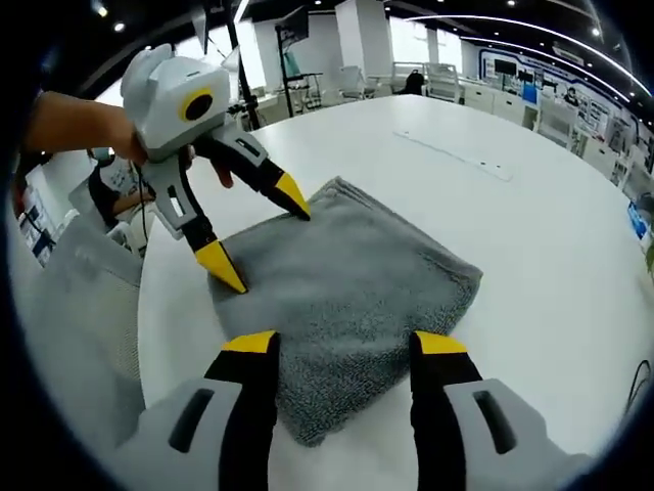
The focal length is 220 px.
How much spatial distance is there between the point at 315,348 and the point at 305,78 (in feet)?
6.85

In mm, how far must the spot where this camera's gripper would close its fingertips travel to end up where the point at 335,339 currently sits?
16

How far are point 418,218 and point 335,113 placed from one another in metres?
0.62

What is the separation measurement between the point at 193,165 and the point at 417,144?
642mm

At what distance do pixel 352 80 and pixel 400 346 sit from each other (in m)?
3.64

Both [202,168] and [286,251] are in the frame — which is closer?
[286,251]

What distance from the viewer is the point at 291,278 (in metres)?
0.16

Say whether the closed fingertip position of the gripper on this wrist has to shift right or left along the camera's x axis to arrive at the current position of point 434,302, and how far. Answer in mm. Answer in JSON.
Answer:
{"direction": "right", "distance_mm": 52}

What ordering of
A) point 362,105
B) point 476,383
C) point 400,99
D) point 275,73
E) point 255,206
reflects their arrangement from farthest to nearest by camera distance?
point 275,73 > point 400,99 > point 362,105 > point 255,206 > point 476,383

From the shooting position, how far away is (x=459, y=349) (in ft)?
0.26

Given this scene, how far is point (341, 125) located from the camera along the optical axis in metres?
0.54

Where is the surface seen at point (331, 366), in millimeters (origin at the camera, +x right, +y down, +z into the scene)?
(-4, 71, 107)

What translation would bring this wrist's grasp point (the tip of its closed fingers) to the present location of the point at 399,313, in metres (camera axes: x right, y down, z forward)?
(0.027, -0.008, 0.001)

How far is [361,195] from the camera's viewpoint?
0.734 feet

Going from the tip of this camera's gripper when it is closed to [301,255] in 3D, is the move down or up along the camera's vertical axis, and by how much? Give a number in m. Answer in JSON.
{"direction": "up", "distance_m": 0.042}

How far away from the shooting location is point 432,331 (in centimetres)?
11.7

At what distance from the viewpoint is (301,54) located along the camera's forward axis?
325.5 cm

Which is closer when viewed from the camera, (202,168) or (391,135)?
(391,135)

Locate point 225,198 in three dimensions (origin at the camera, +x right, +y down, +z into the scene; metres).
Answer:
(-0.197, -0.070, 0.335)

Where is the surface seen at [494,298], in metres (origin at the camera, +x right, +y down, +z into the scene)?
(0.138, 0.053, 0.152)

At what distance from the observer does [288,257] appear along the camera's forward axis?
179 mm

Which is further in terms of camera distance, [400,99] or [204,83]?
[400,99]

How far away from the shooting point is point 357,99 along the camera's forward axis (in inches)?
105.06

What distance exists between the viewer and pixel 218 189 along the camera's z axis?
369 mm

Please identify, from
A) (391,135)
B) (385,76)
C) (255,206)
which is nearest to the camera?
(255,206)

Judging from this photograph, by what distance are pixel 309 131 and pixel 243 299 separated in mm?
512

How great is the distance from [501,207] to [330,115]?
0.62 metres
